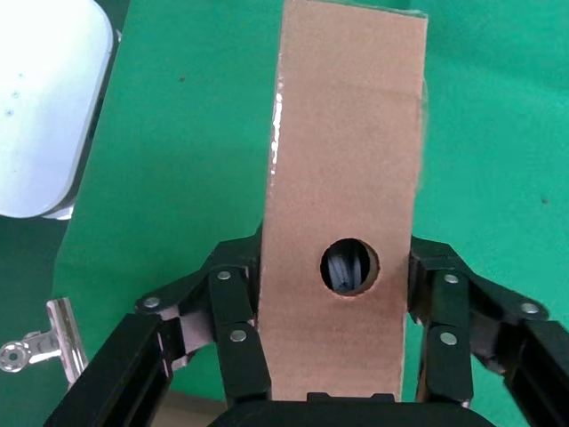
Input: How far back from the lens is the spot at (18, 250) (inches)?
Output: 33.7 in
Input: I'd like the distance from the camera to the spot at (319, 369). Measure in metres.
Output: 0.129 m
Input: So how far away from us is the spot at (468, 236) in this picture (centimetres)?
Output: 36.8 cm
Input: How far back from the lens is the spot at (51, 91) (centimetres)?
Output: 66.5 cm
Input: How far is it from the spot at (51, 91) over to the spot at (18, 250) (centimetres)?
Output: 38.5 cm
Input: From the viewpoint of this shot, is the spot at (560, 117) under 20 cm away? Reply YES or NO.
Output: NO
